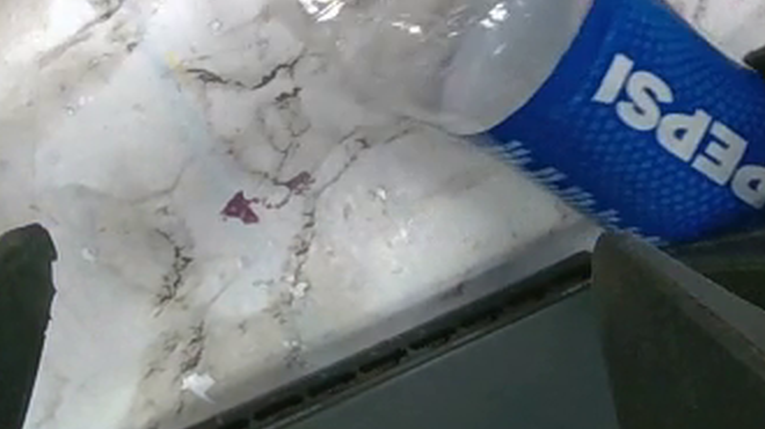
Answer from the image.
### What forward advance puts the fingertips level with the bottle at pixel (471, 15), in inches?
2.3 inches.

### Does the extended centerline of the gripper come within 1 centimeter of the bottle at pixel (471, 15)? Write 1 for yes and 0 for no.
0

